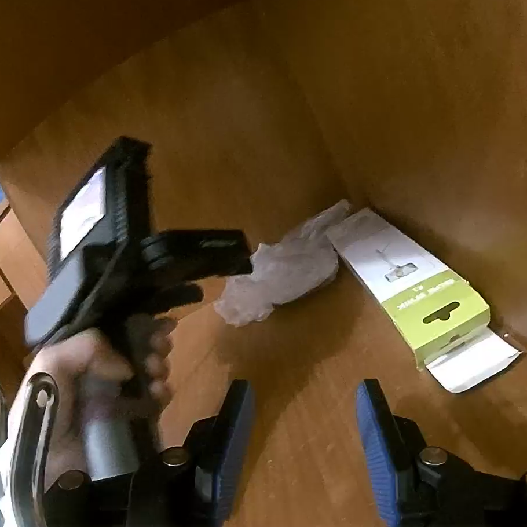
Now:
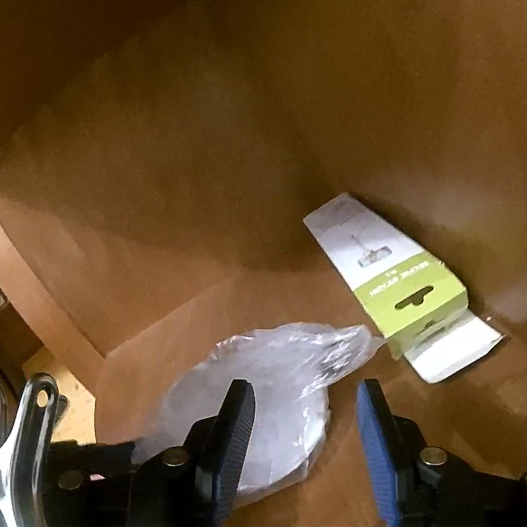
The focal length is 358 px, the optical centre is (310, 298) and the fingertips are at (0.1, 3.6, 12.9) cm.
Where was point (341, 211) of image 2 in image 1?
[364, 225]
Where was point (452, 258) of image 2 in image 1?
[475, 277]
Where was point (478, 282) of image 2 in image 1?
[499, 301]
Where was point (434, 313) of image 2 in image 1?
[459, 328]
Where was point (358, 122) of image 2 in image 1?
[390, 142]
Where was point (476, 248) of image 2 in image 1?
[497, 269]
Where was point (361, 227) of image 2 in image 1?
[385, 242]
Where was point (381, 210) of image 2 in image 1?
[404, 227]
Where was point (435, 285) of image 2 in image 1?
[460, 302]
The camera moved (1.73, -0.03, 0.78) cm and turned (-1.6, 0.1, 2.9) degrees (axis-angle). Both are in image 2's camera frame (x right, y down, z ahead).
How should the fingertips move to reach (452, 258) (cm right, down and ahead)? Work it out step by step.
Same point in image 1: (475, 277)
Lens distortion: too large to triangulate
Estimated depth ≈ 20.4 cm
Right of the camera ≈ 8.7 cm
Down from the camera ≈ -2.4 cm
From the fingertips = (right, down, depth) − fingertips = (8.7, -2.4, 20.4) − (0.1, 3.6, 12.9) = (8.6, -6.0, 7.5) cm
Is that point where the fingertips would close? no
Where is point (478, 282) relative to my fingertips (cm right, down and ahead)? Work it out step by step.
Same point in image 1: (499, 301)
Lens distortion: too large to triangulate
Estimated depth ≈ 18.6 cm
Right of the camera ≈ 9.5 cm
Down from the camera ≈ -0.9 cm
From the fingertips = (right, down, depth) − fingertips = (9.5, -0.9, 18.6) − (0.1, 3.6, 12.9) = (9.4, -4.5, 5.7) cm
Is that point where the fingertips would close? no
